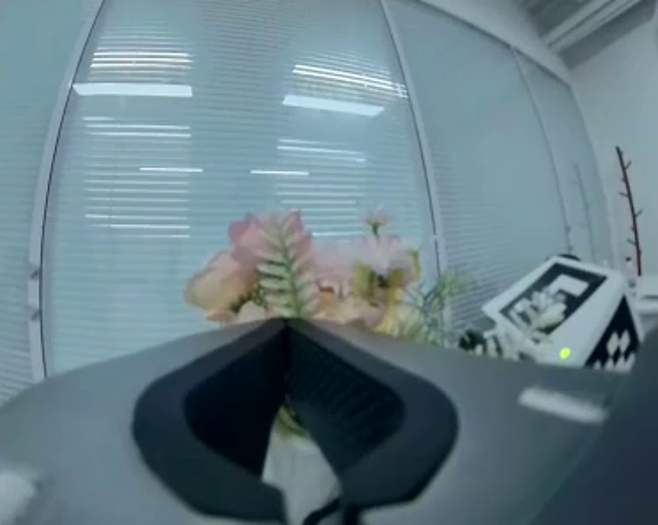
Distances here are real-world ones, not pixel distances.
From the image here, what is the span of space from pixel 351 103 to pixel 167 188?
640mm

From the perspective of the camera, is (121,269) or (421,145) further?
(421,145)

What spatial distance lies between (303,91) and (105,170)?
24.79 inches

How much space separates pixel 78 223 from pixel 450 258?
1134 mm

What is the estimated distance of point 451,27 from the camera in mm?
1071

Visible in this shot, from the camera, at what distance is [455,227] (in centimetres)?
96.6

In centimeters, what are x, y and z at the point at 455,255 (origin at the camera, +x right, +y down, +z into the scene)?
(45.5, -1.2, 96.4)

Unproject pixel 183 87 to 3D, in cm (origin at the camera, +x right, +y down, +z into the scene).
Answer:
(-39.8, -47.7, 55.4)

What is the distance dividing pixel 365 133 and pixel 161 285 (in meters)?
0.750

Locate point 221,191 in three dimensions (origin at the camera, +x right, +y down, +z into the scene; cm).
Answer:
(-27.0, -17.4, 62.2)

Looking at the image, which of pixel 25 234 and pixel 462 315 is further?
pixel 462 315

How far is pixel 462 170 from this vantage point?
3.274 feet

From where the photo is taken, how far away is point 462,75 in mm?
1055

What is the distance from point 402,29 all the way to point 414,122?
0.517 metres

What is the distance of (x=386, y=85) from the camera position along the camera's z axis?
0.849 meters

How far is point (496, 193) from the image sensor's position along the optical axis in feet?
3.580

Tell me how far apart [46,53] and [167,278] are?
2.611 feet

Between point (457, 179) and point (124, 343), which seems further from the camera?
point (457, 179)

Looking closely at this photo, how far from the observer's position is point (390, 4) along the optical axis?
0.893 m

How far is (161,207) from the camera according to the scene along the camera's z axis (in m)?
0.558

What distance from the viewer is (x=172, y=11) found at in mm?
508
